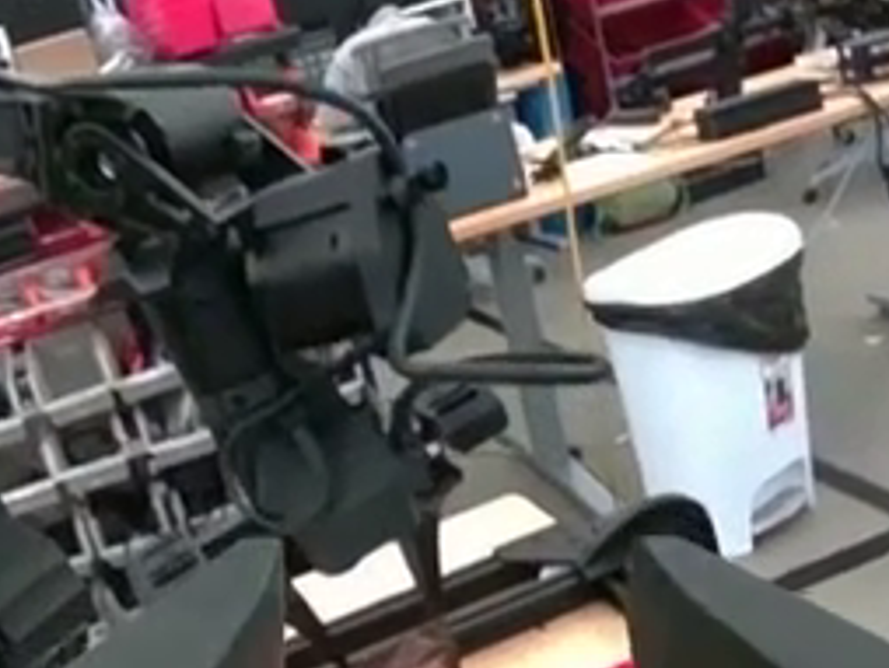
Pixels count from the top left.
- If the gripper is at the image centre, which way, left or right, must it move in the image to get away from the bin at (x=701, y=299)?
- Left
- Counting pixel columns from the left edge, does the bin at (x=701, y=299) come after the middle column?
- Yes
